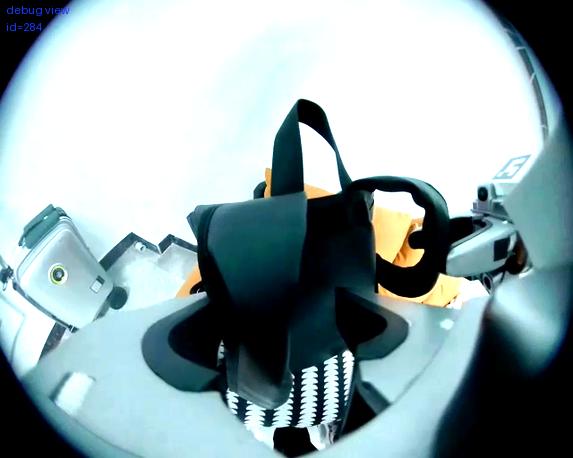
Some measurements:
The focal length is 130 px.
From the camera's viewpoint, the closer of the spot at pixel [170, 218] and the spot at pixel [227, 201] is the spot at pixel [227, 201].
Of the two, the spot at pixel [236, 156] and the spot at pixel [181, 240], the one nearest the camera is the spot at pixel [236, 156].
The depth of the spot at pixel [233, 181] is 535 mm.
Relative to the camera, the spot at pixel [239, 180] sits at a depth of 531 mm.
